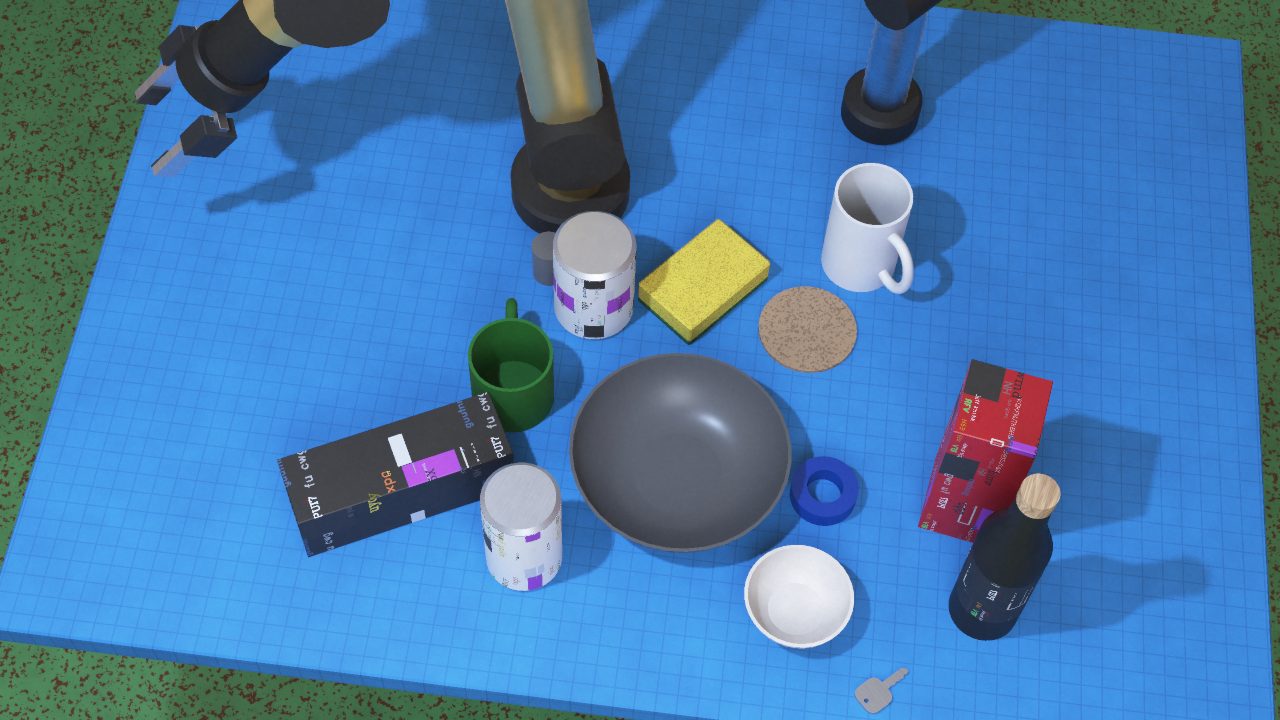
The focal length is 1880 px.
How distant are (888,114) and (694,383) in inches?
13.98

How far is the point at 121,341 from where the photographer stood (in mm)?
1723

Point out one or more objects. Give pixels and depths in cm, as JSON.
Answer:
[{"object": "coaster", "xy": [807, 329], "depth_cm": 174.6}, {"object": "sponge", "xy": [703, 281], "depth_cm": 173.7}]

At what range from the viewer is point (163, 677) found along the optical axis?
2.483 m

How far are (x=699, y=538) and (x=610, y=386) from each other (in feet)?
0.520

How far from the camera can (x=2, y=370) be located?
8.870ft

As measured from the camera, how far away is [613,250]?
1657 mm

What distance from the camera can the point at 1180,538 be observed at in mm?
1655

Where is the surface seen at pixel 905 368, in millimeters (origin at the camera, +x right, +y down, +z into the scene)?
(245, 8, 1733)

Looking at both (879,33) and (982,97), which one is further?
(982,97)

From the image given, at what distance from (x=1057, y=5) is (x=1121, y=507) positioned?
161.9cm

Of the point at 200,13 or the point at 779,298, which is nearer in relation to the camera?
the point at 779,298

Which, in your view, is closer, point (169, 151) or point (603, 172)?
point (169, 151)

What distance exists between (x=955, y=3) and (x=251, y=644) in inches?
75.55

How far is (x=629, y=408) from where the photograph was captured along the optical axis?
168.4 centimetres

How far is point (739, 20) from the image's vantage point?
1.931 meters

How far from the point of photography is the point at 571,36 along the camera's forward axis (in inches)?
61.72

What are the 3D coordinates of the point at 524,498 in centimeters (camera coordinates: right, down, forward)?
(-9.4, 11.2, 152.2)
